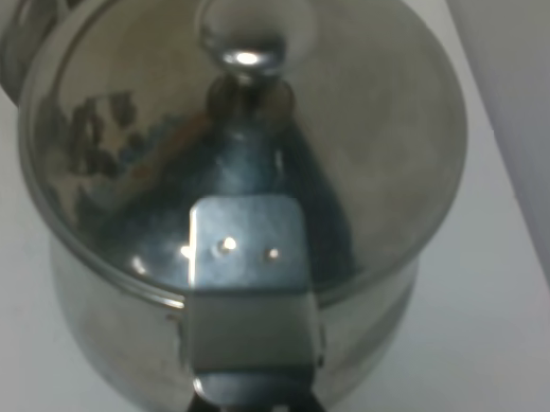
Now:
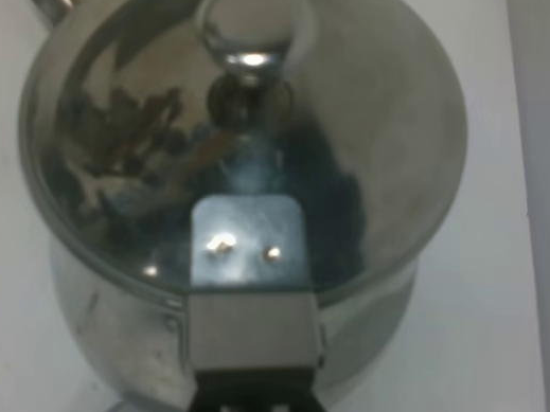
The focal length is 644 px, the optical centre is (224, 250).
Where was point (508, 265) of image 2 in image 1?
[508, 247]
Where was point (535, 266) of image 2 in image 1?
[541, 242]
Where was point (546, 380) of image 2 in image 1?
out of view
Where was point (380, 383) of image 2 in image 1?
[410, 382]
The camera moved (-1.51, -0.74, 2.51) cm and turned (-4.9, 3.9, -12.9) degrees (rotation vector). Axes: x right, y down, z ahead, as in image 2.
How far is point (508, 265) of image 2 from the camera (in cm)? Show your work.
In image 1: (508, 247)
Lens distortion: small
Without the rotation = (508, 247) rotated by (4.9, -3.9, 12.9) degrees = (457, 250)
Disparity in x = 457 − 508 = -51 px
Pixels from centre = 457 − 224 = 233 px
Depth = (focal length × move right − pixels from centre × move ahead) ÷ disparity = (644 × (-1.51) − 233 × 2.51) ÷ (-51) = (-972.44 − 584.83) ÷ (-51) = -1557.27 ÷ (-51) = 30.5 cm
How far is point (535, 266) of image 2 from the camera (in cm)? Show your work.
In image 1: (541, 242)
Lens distortion: small
Without the rotation = (541, 242) rotated by (4.9, -3.9, 12.9) degrees = (489, 252)
Disparity in x = 489 − 535 = -46 px
Pixels from centre = 489 − 224 = 265 px
Depth = (focal length × move right − pixels from centre × move ahead) ÷ disparity = (644 × (-1.51) − 265 × 2.51) ÷ (-46) = (-972.44 − 665.15) ÷ (-46) = -1637.59 ÷ (-46) = 35.6 cm
